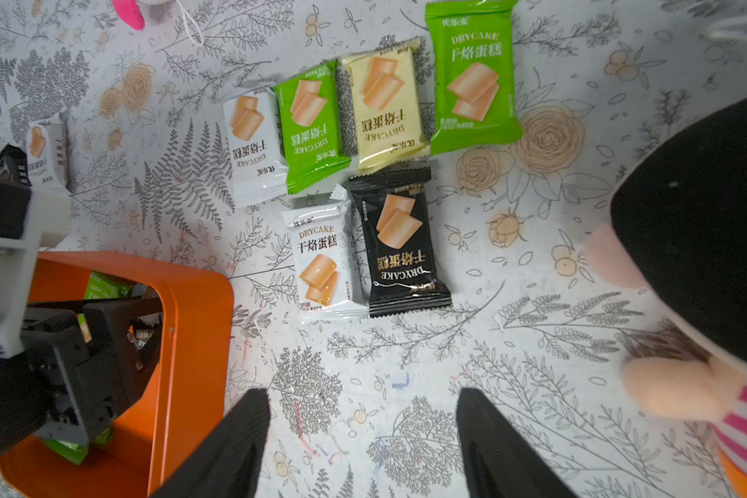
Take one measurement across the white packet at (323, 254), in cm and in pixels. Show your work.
Real span ≈ 4.3 cm
Edge pixels: (295, 259), (353, 250)
Span in the image = √((353 - 295)² + (259 - 250)²) = 59 px
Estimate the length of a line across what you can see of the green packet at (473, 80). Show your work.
Real span ≈ 8.1 cm
Edge pixels: (470, 1), (477, 143)
Span in the image = √((477 - 470)² + (143 - 1)²) = 142 px
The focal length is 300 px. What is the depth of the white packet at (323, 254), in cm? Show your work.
Depth = focal length × real span / span in the image = 300 × 4.3 / 59 = 21.9 cm
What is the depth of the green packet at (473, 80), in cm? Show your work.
Depth = focal length × real span / span in the image = 300 × 8.1 / 142 = 17.1 cm
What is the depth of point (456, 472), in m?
0.190
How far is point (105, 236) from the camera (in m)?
0.306
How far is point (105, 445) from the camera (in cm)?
29.1
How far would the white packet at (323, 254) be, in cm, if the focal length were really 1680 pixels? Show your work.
Depth = focal length × real span / span in the image = 1680 × 4.3 / 59 = 122.4 cm
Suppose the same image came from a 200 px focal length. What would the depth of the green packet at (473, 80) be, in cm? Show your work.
Depth = focal length × real span / span in the image = 200 × 8.1 / 142 = 11.4 cm
